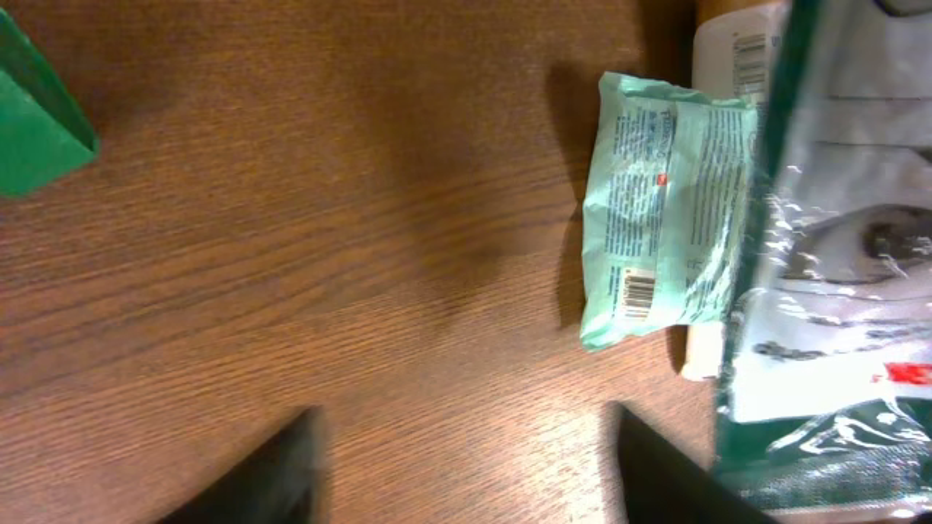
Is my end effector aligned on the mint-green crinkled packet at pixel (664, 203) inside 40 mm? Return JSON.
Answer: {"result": false}
